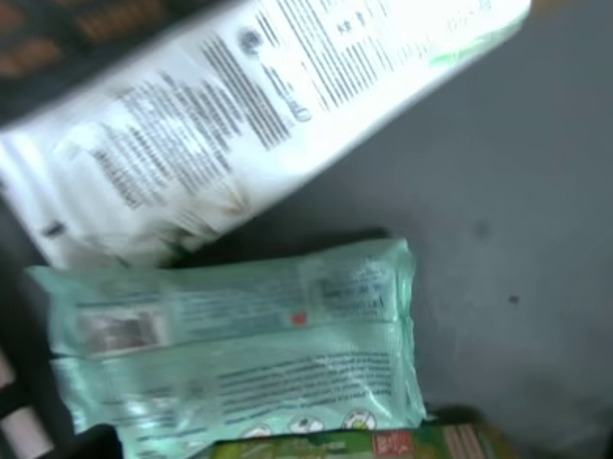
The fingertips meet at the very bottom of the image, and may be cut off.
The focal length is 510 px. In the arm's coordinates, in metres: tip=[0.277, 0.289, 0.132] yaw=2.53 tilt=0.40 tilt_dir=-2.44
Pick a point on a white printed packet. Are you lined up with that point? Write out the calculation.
White printed packet: at (182, 142)
Where the gripper would land: (326, 353)
Gap right in the image ≈ -0.049 m
Gap up in the image ≈ 0.072 m
Image right, in the arm's axes = (cos(yaw), sin(yaw)) = (cos(2.53), sin(2.53)) = (-0.819, 0.574)
Image up, in the arm's axes = (-sin(yaw), cos(yaw)) = (-0.574, -0.819)
Move = gap right · image right + gap up · image up = -0.049 · (-0.819, 0.574) + 0.072 · (-0.574, -0.819) = (-0.001, -0.087) m
Target = tip + move = (0.277, 0.289) + (-0.001, -0.087) = (0.276, 0.202) m
Distance to move = √((-0.001)² + (-0.087)²) = 0.087 m
Lined up (within 0.02 m)? 0.087 ≥ 0.02, so no
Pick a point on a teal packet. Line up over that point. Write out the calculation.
Teal packet: at (247, 350)
Where the gripper would land: (326, 353)
Gap right in the image ≈ -0.028 m
Gap up in the image ≈ 0.001 m
Image right, in the arm's axes = (cos(yaw), sin(yaw)) = (cos(2.53), sin(2.53)) = (-0.819, 0.574)
Image up, in the arm's axes = (-sin(yaw), cos(yaw)) = (-0.574, -0.819)
Move = gap right · image right + gap up · image up = -0.028 · (-0.819, 0.574) + 0.001 · (-0.574, -0.819) = (0.022, -0.017) m
Target = tip + move = (0.277, 0.289) + (0.022, -0.017) = (0.299, 0.272) m
Distance to move = √(0.022² + (-0.017)²) = 0.028 m
Lined up to begin with (within 0.02 m)? 0.028 ≥ 0.02, so no
